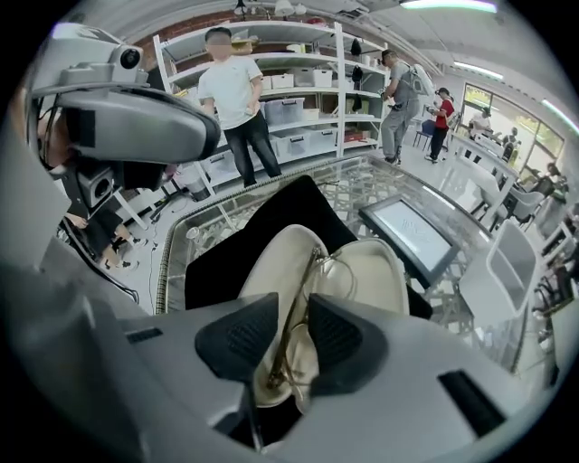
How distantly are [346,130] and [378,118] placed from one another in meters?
0.622

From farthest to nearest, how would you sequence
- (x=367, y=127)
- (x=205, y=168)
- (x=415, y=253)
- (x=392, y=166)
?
(x=367, y=127)
(x=205, y=168)
(x=392, y=166)
(x=415, y=253)

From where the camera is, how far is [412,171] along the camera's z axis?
1.657 metres

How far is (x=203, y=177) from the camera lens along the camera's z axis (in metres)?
1.392

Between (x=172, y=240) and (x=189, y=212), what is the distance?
0.084 metres

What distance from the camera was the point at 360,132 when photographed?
6.672ft

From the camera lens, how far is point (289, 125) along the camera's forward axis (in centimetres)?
142.2

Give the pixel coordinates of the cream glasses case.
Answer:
[374,270]

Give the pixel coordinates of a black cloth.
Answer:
[226,243]

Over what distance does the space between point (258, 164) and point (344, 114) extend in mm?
1415

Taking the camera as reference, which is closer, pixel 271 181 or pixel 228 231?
pixel 228 231

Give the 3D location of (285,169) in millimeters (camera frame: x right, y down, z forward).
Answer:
(-125, -826, 1802)

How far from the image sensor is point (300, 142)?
1.601 metres

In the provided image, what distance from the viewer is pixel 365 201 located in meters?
0.268

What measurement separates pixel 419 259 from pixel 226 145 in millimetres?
1847

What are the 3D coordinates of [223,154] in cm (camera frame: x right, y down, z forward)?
(-80.2, -83.8, 131.2)

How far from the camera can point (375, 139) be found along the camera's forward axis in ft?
6.893

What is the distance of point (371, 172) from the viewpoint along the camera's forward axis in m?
0.341

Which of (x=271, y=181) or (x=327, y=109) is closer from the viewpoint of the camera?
(x=271, y=181)
